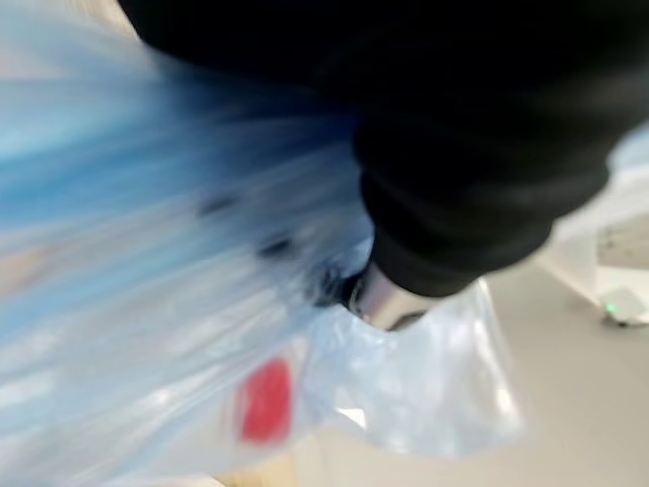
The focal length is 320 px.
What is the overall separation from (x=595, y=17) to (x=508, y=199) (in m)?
0.030

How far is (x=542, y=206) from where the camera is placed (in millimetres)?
65

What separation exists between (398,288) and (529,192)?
6.6 centimetres

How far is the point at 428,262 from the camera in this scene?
0.318 feet

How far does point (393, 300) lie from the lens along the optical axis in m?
0.130

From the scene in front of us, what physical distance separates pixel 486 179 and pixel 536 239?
56 millimetres

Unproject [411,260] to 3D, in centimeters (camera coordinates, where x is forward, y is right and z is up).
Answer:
(10.1, 2.5, 0.1)

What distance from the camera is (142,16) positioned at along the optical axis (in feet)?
0.309

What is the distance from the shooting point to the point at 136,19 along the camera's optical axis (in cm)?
9.6

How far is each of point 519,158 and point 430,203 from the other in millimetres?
21

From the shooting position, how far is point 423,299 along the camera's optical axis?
12.9cm

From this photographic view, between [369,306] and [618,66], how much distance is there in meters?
0.108

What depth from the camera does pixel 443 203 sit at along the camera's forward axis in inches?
2.81

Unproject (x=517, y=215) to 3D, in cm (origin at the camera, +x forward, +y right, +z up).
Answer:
(6.8, 4.0, 1.0)

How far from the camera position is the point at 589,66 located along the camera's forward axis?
0.148 ft

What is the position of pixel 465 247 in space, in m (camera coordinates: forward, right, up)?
(0.085, 0.036, 0.004)

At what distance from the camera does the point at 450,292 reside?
0.420 feet
